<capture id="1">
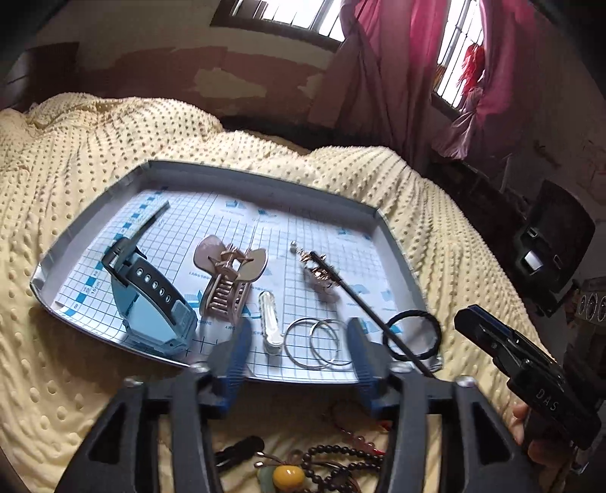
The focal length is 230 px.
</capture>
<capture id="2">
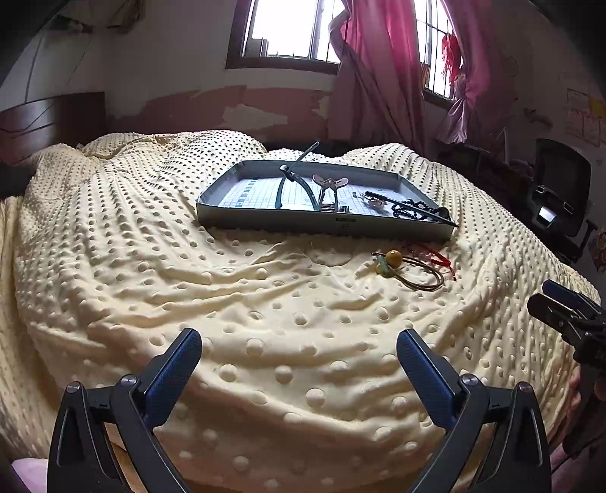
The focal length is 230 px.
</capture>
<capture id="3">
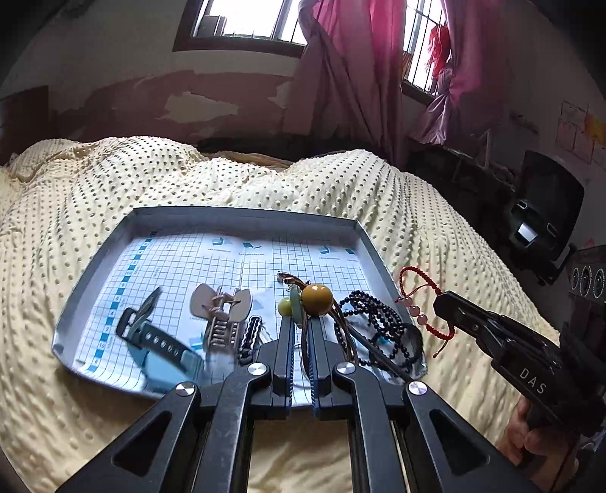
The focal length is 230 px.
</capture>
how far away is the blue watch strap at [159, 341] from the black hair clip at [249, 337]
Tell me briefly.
Close to 8.8 centimeters.
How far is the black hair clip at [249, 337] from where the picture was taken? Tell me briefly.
I'd say 20.2 centimeters.
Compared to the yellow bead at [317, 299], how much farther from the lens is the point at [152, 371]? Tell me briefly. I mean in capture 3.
About 2.4 centimeters further away.
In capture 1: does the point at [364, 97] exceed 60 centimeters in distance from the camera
yes
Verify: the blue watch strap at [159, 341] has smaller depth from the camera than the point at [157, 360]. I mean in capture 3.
yes
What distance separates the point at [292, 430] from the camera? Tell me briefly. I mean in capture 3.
Roughly 14.5 centimeters from the viewpoint.
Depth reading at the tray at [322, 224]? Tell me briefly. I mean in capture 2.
About 26.3 centimeters from the camera.
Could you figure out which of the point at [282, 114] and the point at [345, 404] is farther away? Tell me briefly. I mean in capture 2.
the point at [282, 114]
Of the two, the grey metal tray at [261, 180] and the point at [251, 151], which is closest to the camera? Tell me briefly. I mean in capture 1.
The grey metal tray at [261, 180].
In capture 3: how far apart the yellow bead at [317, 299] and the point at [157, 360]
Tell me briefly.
14.0 centimeters or so.
